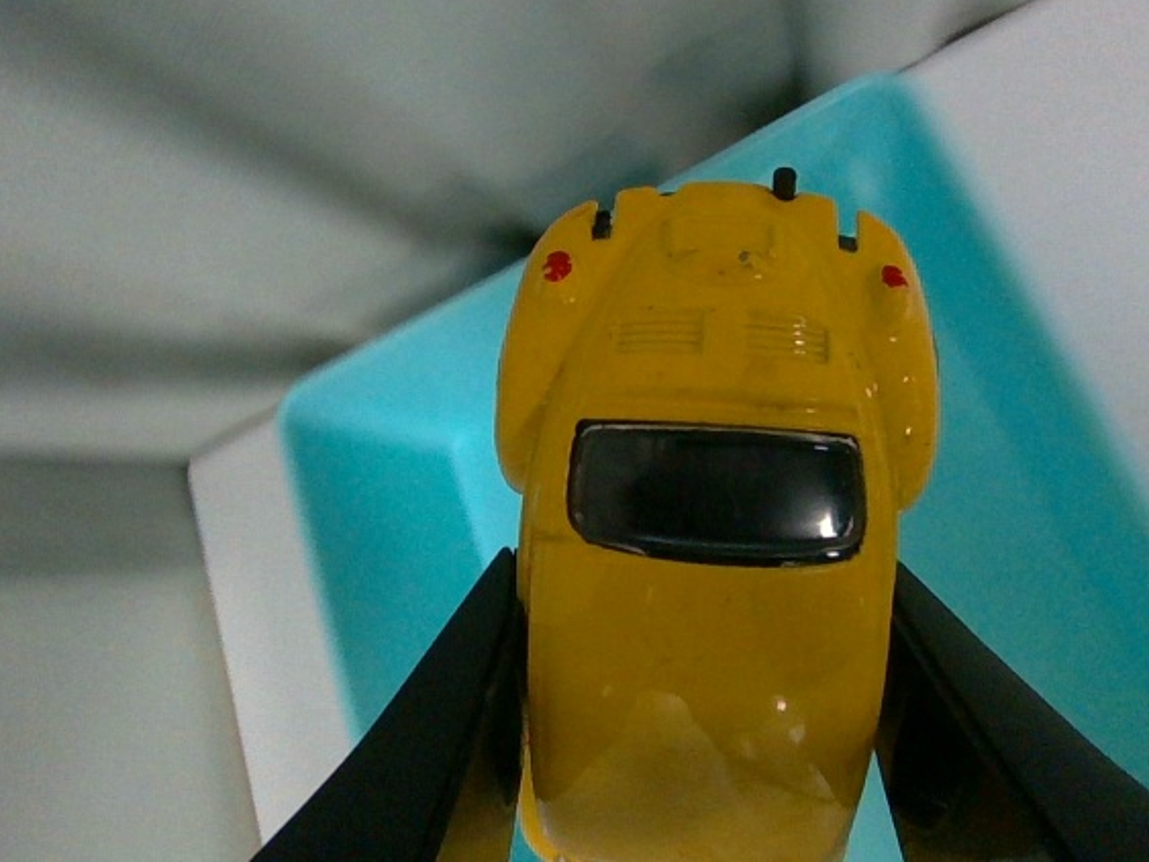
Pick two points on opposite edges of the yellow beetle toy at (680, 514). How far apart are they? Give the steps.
Real size ≈ 3.6 cm
Edges: (523, 514), (901, 514)
Size in the image = 901 - 523 = 378 px
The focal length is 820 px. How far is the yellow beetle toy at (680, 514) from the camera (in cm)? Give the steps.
Depth = focal length · real size / size in the image = 820 · 3.6 / 378 = 7.8 cm
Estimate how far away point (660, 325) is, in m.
0.078
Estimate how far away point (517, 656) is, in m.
0.076
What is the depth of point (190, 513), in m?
0.438
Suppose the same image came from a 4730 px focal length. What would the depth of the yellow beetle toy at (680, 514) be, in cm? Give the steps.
Depth = focal length · real size / size in the image = 4730 · 3.6 / 378 = 45.0 cm
